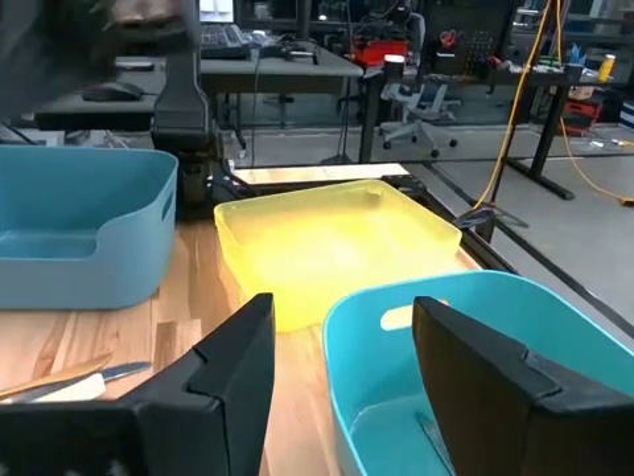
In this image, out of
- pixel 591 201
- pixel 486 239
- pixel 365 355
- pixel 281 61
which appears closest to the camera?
pixel 365 355

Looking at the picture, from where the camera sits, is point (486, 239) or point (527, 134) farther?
point (527, 134)

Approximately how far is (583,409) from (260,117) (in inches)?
144.53

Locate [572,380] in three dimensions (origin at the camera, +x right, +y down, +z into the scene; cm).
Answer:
(3.9, 2.2, 6.5)

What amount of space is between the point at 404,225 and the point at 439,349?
521 mm

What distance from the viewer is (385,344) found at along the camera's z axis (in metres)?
0.332

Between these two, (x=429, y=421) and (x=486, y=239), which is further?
(x=486, y=239)

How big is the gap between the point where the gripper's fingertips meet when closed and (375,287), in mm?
202

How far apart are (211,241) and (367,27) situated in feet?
7.908

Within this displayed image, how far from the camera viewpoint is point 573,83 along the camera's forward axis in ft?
8.531

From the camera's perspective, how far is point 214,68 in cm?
94.8

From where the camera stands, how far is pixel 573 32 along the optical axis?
3980 mm

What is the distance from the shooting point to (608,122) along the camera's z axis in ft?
14.693

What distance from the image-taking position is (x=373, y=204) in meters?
0.645

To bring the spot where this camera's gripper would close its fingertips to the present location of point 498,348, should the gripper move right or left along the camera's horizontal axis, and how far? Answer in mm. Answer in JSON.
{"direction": "right", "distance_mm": 22}

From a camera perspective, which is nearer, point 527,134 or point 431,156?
point 431,156

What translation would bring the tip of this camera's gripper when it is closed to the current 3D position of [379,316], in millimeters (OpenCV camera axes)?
(37, 40, 209)

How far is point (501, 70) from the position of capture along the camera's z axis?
2.240 metres

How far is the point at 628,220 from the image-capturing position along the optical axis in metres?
2.695

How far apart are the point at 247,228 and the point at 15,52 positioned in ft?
1.261

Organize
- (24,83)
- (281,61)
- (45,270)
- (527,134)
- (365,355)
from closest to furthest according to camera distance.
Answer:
(24,83), (365,355), (45,270), (281,61), (527,134)

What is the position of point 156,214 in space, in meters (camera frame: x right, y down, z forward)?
(-0.163, -0.024, 0.432)

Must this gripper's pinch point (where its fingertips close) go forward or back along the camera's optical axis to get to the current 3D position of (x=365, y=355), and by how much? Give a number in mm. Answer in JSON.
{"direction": "forward", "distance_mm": 216}

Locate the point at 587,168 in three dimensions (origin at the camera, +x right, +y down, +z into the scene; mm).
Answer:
(2201, -566, 3466)

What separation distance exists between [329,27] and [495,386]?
126.11 inches

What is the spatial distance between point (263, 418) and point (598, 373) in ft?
0.929

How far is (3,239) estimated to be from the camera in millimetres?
548
